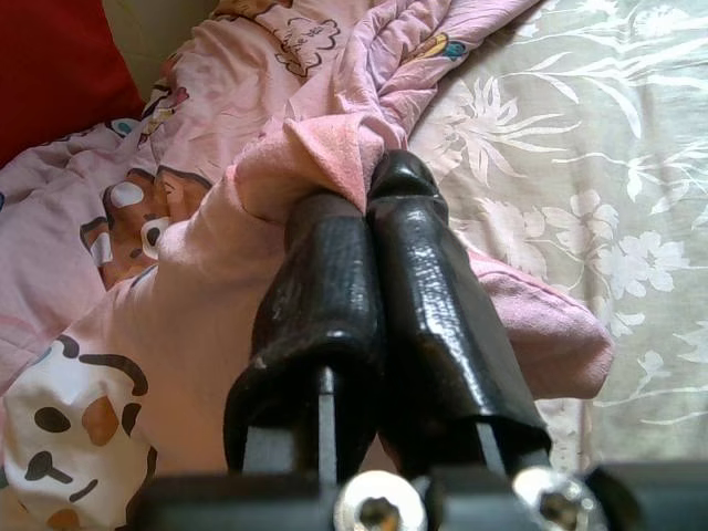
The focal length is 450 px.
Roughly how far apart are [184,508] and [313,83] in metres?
0.544

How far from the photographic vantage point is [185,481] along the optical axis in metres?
0.049

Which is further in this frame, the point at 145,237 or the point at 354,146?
the point at 145,237

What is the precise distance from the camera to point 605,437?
0.330 metres

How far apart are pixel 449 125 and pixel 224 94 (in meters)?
0.322

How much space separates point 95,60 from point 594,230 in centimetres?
68.8

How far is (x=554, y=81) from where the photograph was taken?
542mm

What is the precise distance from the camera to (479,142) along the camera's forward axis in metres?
0.512

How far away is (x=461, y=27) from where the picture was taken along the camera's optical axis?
22.51 inches

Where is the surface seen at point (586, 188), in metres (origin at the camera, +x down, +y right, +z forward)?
(-0.076, 0.244, 0.451)

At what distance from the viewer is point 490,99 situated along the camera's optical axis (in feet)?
1.794

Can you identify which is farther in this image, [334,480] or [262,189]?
[262,189]

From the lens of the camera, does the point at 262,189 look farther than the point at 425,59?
No

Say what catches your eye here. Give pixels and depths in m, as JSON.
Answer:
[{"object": "pink blanket", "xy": [315, 149], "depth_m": 0.079}]

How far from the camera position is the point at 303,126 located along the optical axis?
0.081 metres

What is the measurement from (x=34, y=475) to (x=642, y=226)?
53.7 centimetres

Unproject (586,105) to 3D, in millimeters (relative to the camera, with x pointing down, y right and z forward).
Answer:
(-183, 277, 510)

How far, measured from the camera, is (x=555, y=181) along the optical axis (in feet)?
1.517
